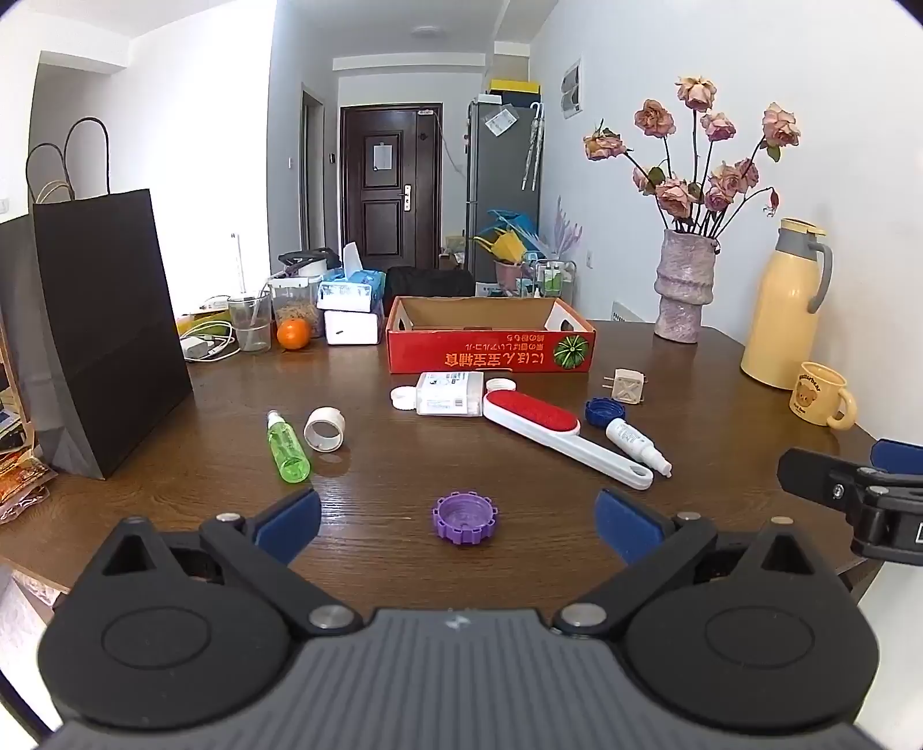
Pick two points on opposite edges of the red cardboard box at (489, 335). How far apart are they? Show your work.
Physical size ≈ 32.6 cm
Endpoints: (386, 335), (595, 335)
Size in the image = 595 - 386 = 209 px
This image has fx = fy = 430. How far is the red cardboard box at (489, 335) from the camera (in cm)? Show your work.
Depth = focal length × physical size / size in the image = 430 × 32.6 / 209 = 67.1 cm
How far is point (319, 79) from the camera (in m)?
3.328
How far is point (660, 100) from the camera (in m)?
1.221
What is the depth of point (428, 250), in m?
4.945
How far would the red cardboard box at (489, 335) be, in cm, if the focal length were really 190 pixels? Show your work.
Depth = focal length × physical size / size in the image = 190 × 32.6 / 209 = 29.6 cm
